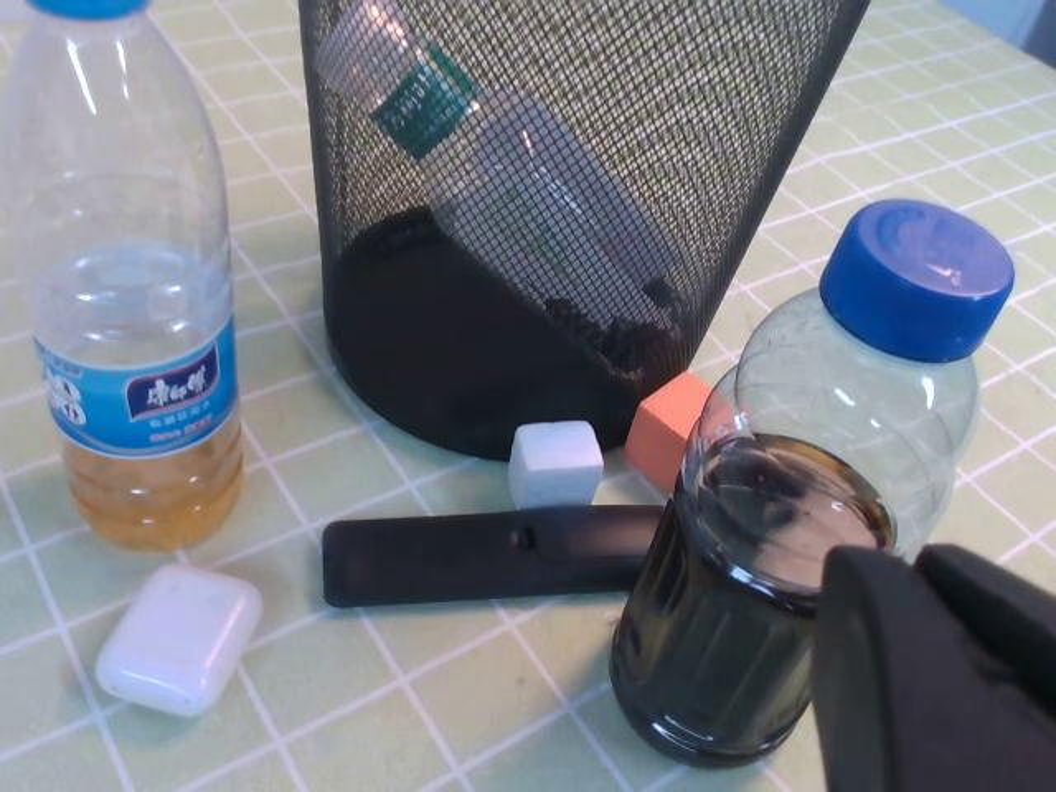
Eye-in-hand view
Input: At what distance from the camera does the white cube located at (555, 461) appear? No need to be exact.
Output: 40 cm
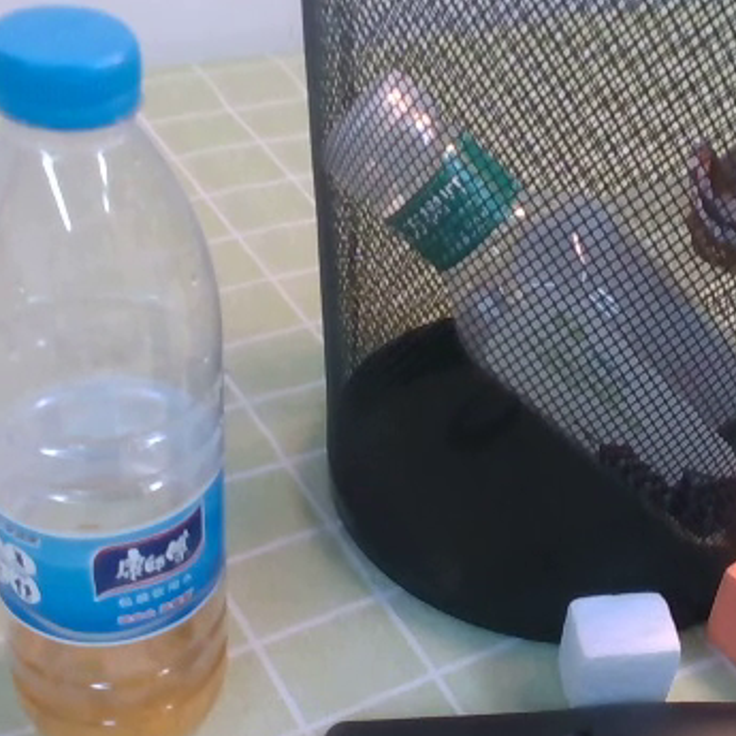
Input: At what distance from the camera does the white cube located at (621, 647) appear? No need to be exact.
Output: 41 cm
